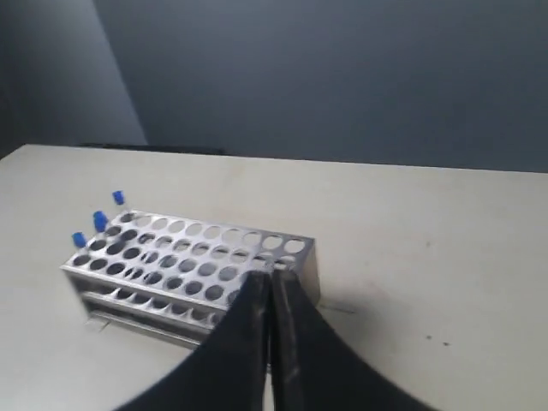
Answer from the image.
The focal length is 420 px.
Input: From where the camera stands, is the blue-capped tubes at [101, 222] or point [330, 43] closer?
[A] point [330, 43]
[B] the blue-capped tubes at [101, 222]
Output: [B] the blue-capped tubes at [101, 222]
Input: From where the camera stands, is point [164, 80] or the rack at [163, 261] closer?
[A] point [164, 80]
[B] the rack at [163, 261]
Output: [B] the rack at [163, 261]
Input: From where the camera stands, is point [191, 168] or point [366, 334] closer?
[A] point [191, 168]
[B] point [366, 334]
Output: [B] point [366, 334]
Input: From where the camera stands, is point [543, 315] or point [379, 127] closer?
[A] point [379, 127]
[B] point [543, 315]
Output: [B] point [543, 315]
Input: Could you check if point [484, 288] is closer to the camera than 20 centimetres?
[A] Yes
[B] No
Output: [B] No
